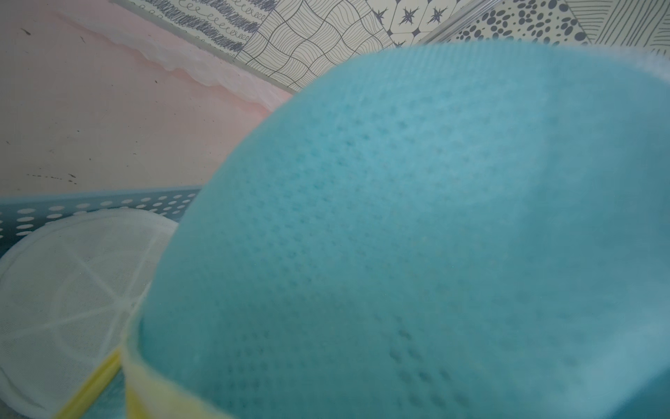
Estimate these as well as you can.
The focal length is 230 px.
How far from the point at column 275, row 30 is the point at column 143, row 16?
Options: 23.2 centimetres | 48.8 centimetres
23.2 centimetres
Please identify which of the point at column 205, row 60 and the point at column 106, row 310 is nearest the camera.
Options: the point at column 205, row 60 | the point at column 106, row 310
the point at column 106, row 310
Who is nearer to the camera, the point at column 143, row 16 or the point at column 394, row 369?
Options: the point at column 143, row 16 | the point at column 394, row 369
the point at column 394, row 369
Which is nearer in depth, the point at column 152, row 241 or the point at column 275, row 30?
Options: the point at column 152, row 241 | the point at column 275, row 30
the point at column 152, row 241
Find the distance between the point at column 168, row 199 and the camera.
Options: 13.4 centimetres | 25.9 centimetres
25.9 centimetres
